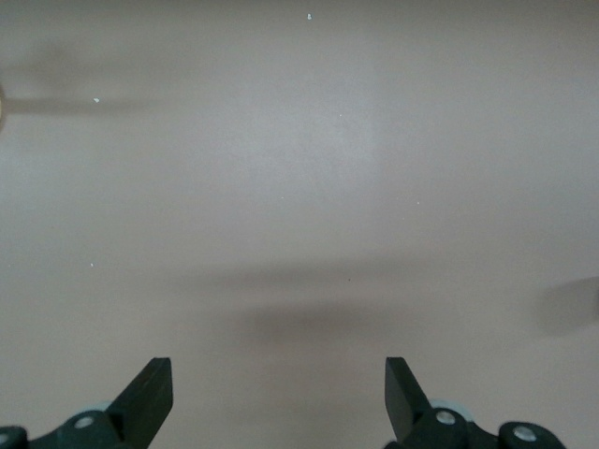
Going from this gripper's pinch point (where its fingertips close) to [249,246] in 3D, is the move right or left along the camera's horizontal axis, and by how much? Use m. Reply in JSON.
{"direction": "left", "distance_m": 0.068}

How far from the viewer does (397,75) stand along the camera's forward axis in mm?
505

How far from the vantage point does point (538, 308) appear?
1.784 feet

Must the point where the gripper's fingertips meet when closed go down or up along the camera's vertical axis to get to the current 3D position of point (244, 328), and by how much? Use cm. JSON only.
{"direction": "down", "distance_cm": 8.9}

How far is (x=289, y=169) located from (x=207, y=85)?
165 mm

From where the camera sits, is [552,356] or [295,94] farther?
[552,356]

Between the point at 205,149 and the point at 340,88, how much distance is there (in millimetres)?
209

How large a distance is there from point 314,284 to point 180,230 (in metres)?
0.213

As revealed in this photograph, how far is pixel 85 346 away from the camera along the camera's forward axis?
55.2 centimetres

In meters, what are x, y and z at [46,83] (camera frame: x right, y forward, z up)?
(-0.362, 0.508, 0.205)

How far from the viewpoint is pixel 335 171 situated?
0.522m

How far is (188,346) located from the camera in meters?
0.551

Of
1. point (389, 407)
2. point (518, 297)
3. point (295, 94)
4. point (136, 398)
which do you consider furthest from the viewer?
point (518, 297)

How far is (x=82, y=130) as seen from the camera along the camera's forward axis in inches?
20.30

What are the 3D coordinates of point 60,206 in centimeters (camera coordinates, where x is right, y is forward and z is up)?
(-35.5, 52.8, 3.3)

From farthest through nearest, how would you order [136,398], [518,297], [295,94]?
[518,297]
[295,94]
[136,398]

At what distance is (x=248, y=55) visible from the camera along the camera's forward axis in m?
0.503

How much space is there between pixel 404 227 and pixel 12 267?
1.923 feet

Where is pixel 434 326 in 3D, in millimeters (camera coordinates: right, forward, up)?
(201, 548, -149)

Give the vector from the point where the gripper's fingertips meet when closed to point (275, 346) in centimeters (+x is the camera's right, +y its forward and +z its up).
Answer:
(-3.0, 38.7, -11.7)

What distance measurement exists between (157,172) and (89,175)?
0.100 metres

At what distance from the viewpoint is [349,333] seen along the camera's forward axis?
0.549m

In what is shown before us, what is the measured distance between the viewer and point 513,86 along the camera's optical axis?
0.506 meters

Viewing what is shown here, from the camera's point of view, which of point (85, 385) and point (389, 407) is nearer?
point (389, 407)

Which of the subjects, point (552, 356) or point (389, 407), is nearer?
point (389, 407)

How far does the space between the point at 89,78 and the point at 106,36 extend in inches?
2.42

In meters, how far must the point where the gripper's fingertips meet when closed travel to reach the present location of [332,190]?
0.383
